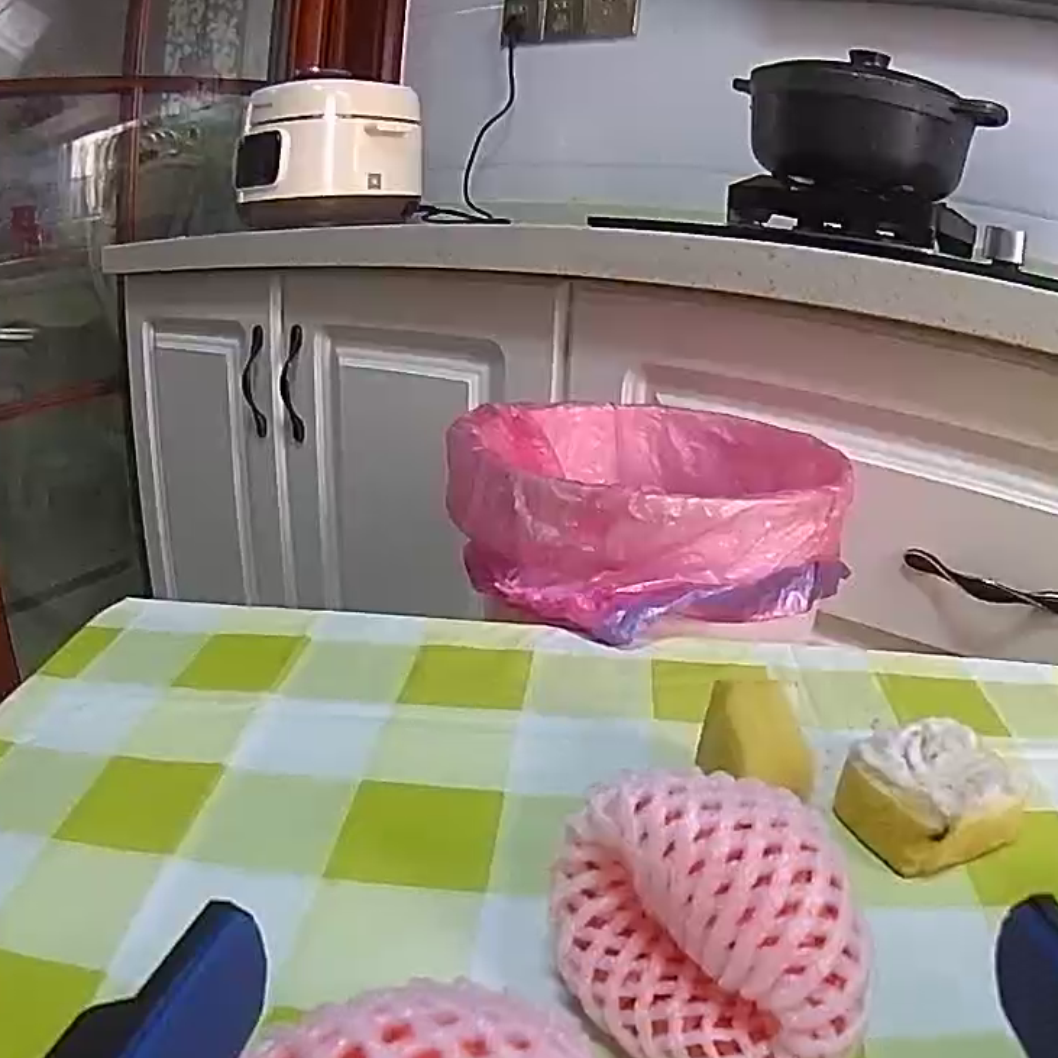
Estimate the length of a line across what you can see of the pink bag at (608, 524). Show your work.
Physical size ≈ 21.8 cm
Endpoints: (456, 524), (843, 524)
Size in the image = 843 - 456 = 387 px
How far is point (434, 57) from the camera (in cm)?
126.9
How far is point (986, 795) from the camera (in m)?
0.303
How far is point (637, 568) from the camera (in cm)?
45.5
